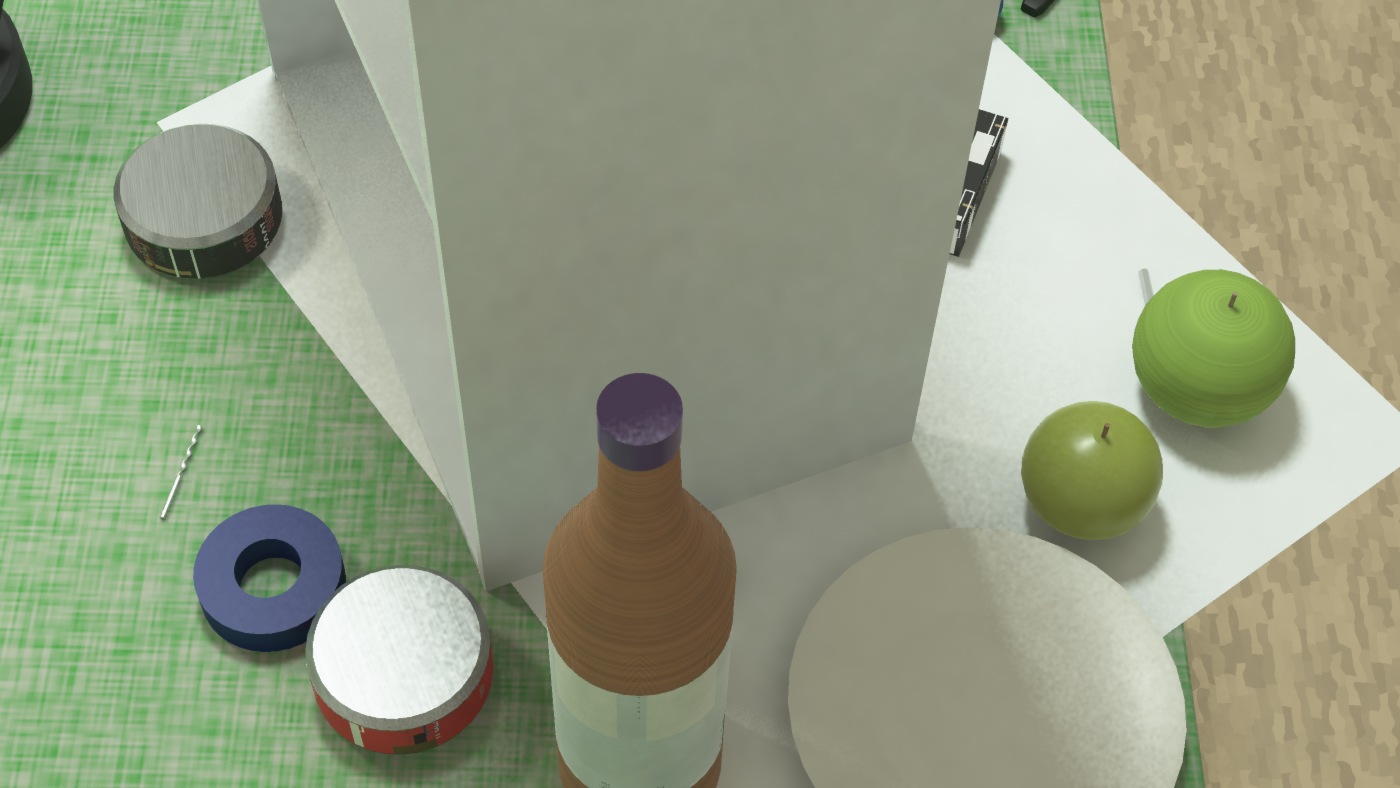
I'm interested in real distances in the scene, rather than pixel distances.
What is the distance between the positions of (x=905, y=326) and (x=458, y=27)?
34.3 centimetres

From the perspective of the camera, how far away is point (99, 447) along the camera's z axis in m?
1.07

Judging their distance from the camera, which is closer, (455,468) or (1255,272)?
(455,468)

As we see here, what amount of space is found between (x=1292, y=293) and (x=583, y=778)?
1.52 metres

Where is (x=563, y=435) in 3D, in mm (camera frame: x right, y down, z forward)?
(-61, 18, 943)

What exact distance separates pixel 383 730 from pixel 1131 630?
35.6 cm

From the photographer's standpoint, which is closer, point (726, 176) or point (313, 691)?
point (726, 176)

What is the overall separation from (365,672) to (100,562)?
0.16 m

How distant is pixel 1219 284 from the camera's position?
105.3 cm

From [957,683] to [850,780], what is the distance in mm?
76

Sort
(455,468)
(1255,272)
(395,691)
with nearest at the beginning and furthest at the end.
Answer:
1. (395,691)
2. (455,468)
3. (1255,272)

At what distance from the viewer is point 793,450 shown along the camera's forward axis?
104.1 cm

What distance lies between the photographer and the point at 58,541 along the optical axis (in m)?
1.04

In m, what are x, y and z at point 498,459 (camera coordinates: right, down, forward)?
(-0.089, 0.029, 0.938)

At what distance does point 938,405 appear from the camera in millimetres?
1096

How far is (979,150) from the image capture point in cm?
115.1

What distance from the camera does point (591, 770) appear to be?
3.004 feet

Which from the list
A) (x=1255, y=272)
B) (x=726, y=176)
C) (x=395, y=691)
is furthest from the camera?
(x=1255, y=272)

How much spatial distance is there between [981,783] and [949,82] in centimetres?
33.3

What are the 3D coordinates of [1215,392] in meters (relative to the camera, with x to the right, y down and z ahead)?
(0.254, -0.001, 1.042)

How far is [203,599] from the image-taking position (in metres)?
1.00

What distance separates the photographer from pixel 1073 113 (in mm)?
1207
